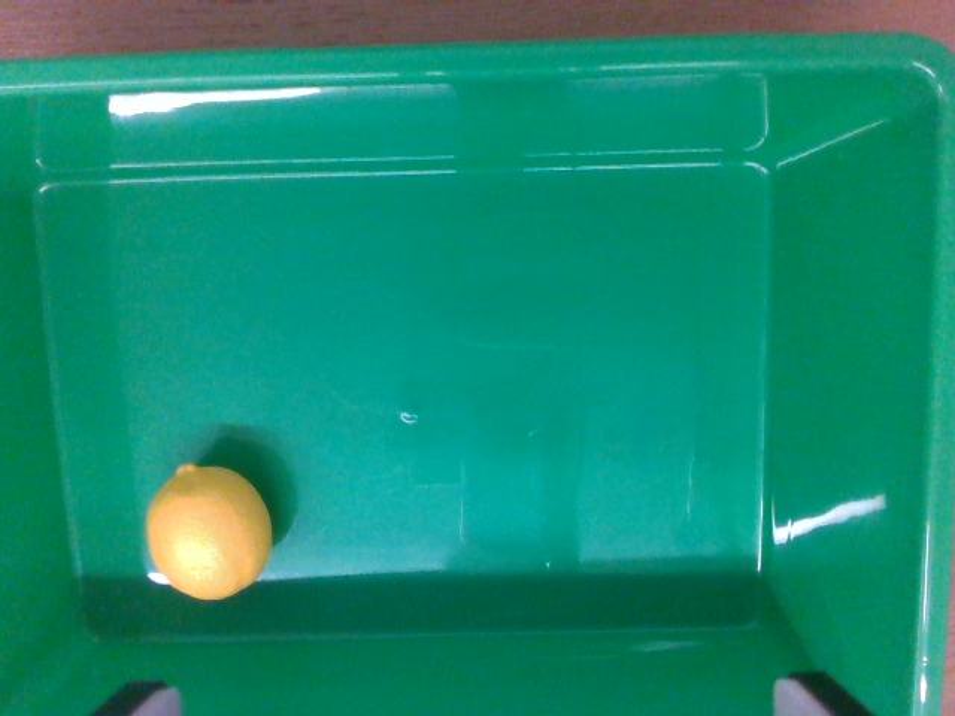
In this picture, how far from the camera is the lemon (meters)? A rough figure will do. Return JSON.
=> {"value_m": 0.40}
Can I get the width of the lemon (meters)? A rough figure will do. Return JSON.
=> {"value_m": 0.06}
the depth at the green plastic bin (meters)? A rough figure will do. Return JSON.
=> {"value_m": 0.37}
